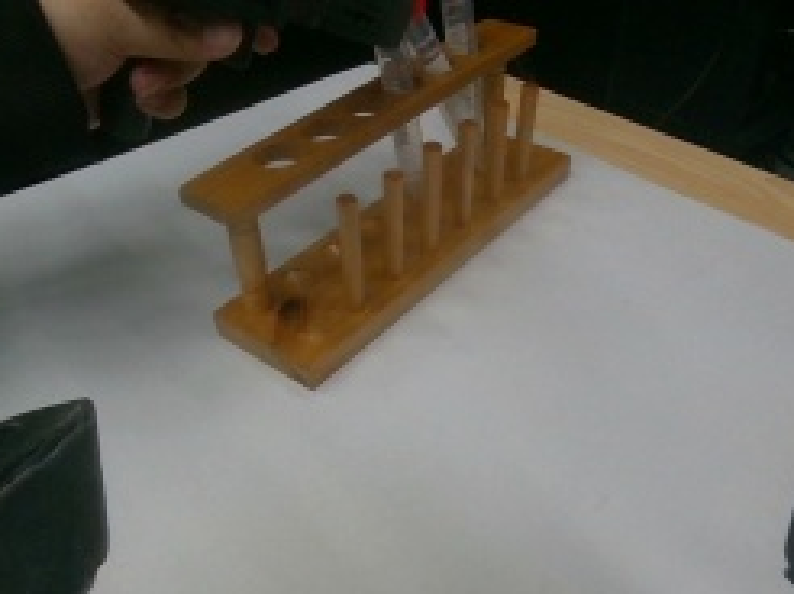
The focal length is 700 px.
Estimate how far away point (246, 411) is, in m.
0.320
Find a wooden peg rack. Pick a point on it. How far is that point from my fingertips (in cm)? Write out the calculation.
Where the fingertips would meet: pixel (428, 427), depth ≈ 11.2 cm
Wooden peg rack: pixel (314, 308), depth ≈ 34.5 cm
Forward = object depth - fingertip depth = 34.5 - 11.2 = 23.3 cm
Right of the fingertips ≈ -3.7 cm
Down from the fingertips ≈ -4.5 cm
Distance = √(forward² + right² + down²) = √(23.3² + (-3.7)² + (-4.5)²) = 24.0 cm
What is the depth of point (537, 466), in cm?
28.8
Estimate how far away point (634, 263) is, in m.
0.380
